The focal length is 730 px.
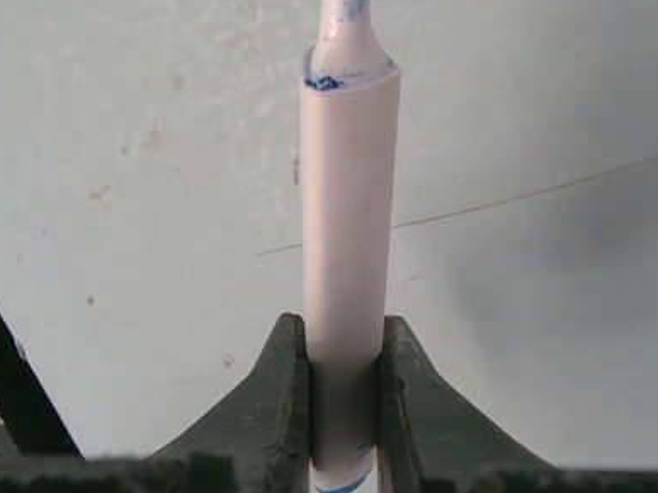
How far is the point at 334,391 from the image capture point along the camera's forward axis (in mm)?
122

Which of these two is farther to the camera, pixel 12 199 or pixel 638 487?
pixel 12 199

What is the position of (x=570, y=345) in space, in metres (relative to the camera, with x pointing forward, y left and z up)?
(0.176, -0.058, -0.024)

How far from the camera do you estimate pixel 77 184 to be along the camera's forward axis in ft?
0.660

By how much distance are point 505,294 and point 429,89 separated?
5.3 cm

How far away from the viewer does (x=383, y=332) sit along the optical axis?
0.397 ft

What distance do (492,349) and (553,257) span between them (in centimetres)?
3.0

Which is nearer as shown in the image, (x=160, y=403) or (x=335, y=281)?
(x=335, y=281)

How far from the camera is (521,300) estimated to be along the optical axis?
17.4 cm

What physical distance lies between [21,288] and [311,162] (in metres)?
0.158

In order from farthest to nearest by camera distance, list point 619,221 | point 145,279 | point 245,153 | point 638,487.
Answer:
point 145,279, point 245,153, point 619,221, point 638,487

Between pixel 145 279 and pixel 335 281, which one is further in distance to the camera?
pixel 145 279

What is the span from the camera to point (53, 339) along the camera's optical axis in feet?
0.750

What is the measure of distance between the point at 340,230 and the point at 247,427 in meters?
0.030

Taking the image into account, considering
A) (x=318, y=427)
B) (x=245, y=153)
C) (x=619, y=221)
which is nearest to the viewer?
(x=318, y=427)

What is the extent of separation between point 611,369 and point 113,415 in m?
0.151

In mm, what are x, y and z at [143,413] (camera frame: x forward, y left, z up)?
(230, 58, -52)

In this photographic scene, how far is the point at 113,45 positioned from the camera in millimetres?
180

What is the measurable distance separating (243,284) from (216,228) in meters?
0.017

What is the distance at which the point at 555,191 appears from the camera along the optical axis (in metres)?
0.161

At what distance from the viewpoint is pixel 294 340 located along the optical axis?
0.410ft

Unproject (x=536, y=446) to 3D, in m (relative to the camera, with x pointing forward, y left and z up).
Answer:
(0.190, -0.054, -0.052)

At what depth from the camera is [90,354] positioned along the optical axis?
22.6 centimetres
